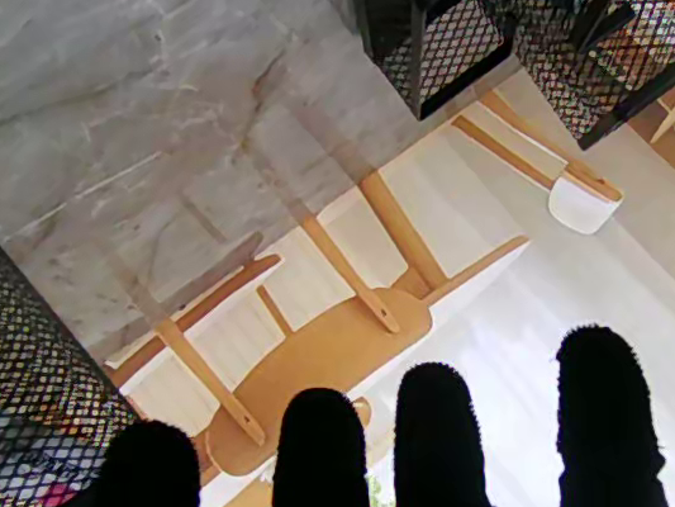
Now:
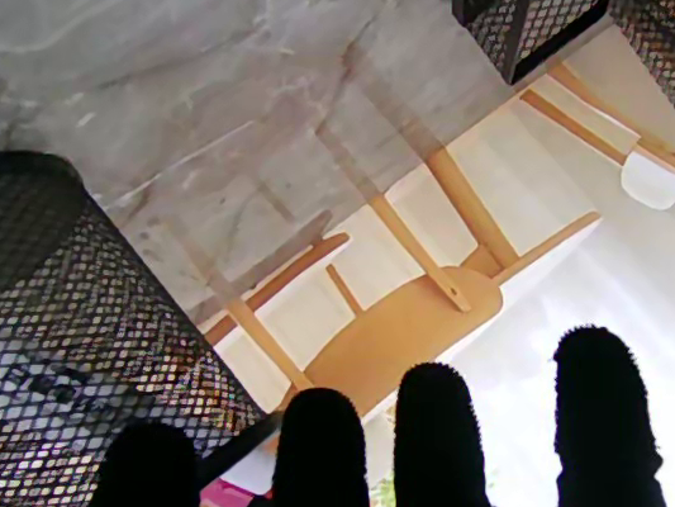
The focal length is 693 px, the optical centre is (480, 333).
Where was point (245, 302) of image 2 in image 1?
[174, 323]
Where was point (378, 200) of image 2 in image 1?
[309, 222]
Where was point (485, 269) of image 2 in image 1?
[415, 290]
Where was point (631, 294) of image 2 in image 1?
[557, 316]
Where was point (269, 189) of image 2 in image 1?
[198, 211]
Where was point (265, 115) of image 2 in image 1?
[174, 147]
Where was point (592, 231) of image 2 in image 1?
[520, 254]
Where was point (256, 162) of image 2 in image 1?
[173, 189]
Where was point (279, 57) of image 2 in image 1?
[182, 93]
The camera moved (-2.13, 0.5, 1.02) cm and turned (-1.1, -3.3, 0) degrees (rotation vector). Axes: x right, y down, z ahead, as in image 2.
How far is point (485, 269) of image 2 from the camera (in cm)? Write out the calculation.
Same point in image 1: (415, 290)
Lens distortion: small
Without the rotation = (415, 290) rotated by (1.1, 3.3, 0) degrees = (455, 277)
Parallax in x = 455 − 485 = -30 px
Pixels from centre = 455 − 480 = -25 px
Depth = (focal length × move right − pixels from centre × move ahead) ÷ parallax = (693 × (-2.13) − (-25) × 1.02) ÷ (-30) = (-1476.09 − (-25.5)) ÷ (-30) = -1450.59 ÷ (-30) = 48.4 cm
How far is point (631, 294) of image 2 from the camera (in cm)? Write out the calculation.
Same point in image 1: (557, 316)
Lens distortion: small
Without the rotation = (557, 316) rotated by (1.1, 3.3, 0) degrees = (598, 302)
Parallax in x = 598 − 631 = -33 px
Pixels from centre = 598 − 480 = 118 px
Depth = (focal length × move right − pixels from centre × move ahead) ÷ parallax = (693 × (-2.13) − 118 × 1.02) ÷ (-33) = (-1476.09 − 120.36) ÷ (-33) = -1596.45 ÷ (-33) = 48.4 cm
